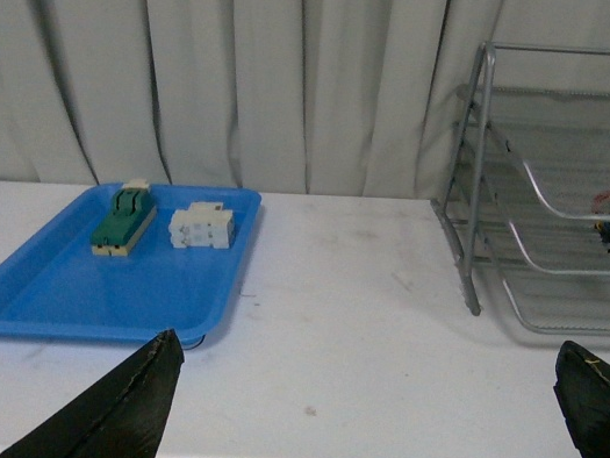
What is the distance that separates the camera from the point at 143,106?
0.679 meters

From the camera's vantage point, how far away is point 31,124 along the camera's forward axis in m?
0.696

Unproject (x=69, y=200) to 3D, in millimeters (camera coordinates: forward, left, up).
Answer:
(723, 363, 43)

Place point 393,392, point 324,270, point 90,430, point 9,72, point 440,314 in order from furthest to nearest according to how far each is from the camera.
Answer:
point 9,72
point 324,270
point 440,314
point 393,392
point 90,430

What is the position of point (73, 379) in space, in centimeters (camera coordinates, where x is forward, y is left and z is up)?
(42.0, 20.9, -13.6)

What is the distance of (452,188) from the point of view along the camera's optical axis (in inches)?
28.59

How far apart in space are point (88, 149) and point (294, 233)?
1.141ft

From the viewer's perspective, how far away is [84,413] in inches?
2.87

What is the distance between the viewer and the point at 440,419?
0.386 m

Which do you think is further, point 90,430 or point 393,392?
point 393,392

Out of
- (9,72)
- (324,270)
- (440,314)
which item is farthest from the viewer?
(9,72)

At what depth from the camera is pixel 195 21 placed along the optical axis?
60.9cm

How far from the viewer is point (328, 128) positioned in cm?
68.0

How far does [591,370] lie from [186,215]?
0.566 metres

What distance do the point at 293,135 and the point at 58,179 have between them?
1.274ft

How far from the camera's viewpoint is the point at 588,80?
62.3 centimetres

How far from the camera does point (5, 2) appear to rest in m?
0.605

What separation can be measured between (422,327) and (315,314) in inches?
4.53

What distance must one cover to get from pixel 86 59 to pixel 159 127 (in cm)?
12.8

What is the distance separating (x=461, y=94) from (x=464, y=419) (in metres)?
0.436

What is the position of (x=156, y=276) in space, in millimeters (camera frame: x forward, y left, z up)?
(557, 177, -56)

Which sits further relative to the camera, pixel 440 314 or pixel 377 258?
pixel 377 258
